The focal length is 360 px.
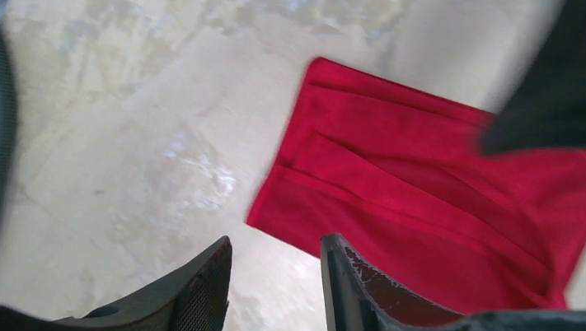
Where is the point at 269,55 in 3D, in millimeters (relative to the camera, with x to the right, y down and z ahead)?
(-20, -91, 300)

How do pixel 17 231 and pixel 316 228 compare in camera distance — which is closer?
pixel 316 228

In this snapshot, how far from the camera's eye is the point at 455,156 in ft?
0.88

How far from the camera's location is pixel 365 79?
0.28m

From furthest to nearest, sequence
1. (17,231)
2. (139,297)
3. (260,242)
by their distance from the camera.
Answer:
(17,231) → (260,242) → (139,297)

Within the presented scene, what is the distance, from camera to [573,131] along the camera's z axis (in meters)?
0.14

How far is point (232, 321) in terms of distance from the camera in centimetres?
32.4

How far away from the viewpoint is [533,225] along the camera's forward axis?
0.850ft

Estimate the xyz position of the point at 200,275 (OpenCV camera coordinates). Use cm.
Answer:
(-2.6, 3.1, 9.9)

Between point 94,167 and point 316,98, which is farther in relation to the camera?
point 94,167

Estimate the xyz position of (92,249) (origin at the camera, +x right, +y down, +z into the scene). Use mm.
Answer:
(-201, 85, 354)

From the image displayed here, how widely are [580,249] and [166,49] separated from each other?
373 mm

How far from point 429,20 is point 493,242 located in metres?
0.18

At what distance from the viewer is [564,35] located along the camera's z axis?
115 millimetres

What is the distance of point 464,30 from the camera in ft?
0.87

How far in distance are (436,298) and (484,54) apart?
19.1 cm

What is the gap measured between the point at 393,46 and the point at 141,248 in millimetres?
291

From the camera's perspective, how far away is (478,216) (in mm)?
267

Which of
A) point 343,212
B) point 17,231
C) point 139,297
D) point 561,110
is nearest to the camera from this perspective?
point 139,297

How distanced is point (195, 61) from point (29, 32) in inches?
7.10

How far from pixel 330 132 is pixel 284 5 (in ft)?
0.36

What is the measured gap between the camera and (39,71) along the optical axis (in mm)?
354

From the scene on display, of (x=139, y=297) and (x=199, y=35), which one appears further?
(x=199, y=35)
